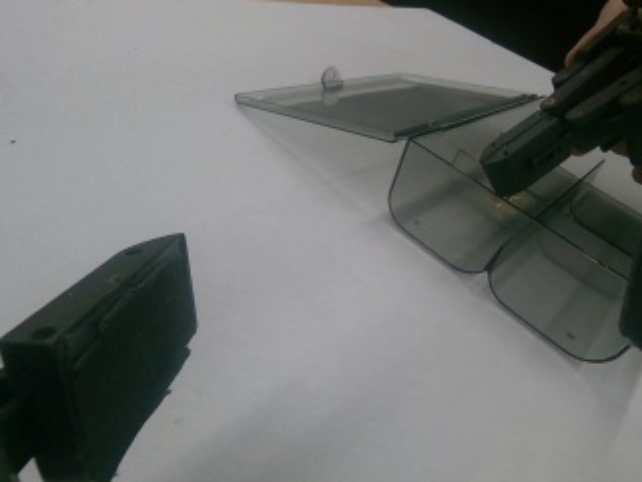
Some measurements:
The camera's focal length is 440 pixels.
Is the spot at pixel column 113, row 109 at a shallower depth than the spot at pixel column 253, row 388? Answer yes or no.
Answer: No.
Is the spot at pixel column 506, row 426 less than 300 millimeters away from where the picture was taken? Answer yes or no.
Answer: Yes.
Given the spot at pixel column 311, row 438 and the spot at pixel column 350, row 326, return the one farther from the camera. Answer in a sentence.
Answer: It's the spot at pixel column 350, row 326.
Quick check: how far is the spot at pixel column 253, row 388 from the spot at pixel column 113, row 109, in mm? Roughly is fine. Tell me briefly.
Answer: Somewhere around 178 millimeters.
What is the depth value of the spot at pixel column 366, row 460, in mm? Roughly is fine. Answer in a sentence.
Answer: The spot at pixel column 366, row 460 sits about 127 millimeters away.
